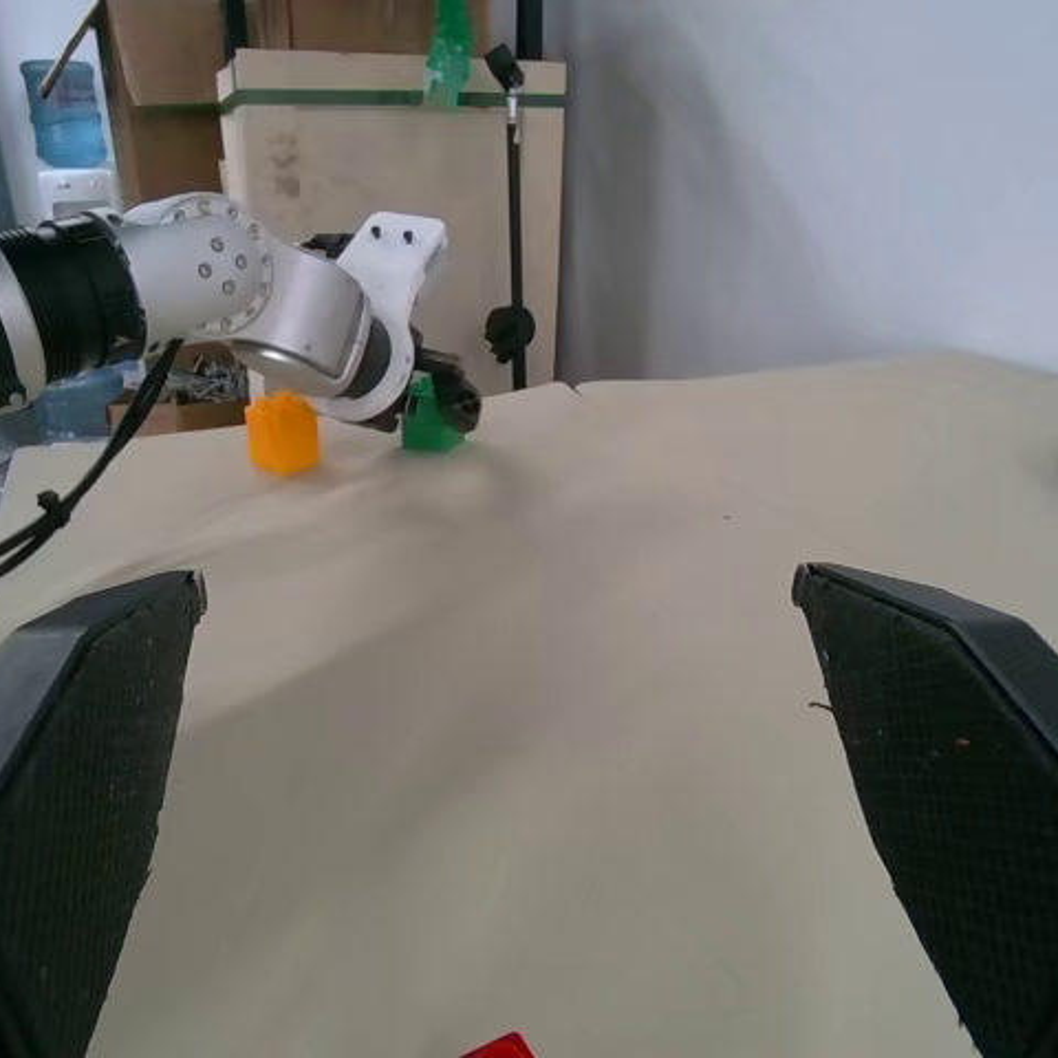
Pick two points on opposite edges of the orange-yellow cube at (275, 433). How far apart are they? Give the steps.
Real span ~ 4.4 cm
Endpoints: (247, 433), (318, 433)
Span in pixels = 318 - 247 = 71 px
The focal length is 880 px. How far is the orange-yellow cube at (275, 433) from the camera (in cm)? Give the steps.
Distance = focal length * real span / span in pixels = 880 * 4.4 / 71 = 54.5 cm
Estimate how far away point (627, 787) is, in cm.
28.3
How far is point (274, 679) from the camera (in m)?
0.344
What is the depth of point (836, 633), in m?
0.097
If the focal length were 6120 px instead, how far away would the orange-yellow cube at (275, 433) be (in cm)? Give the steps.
Distance = focal length * real span / span in pixels = 6120 * 4.4 / 71 = 379.3 cm
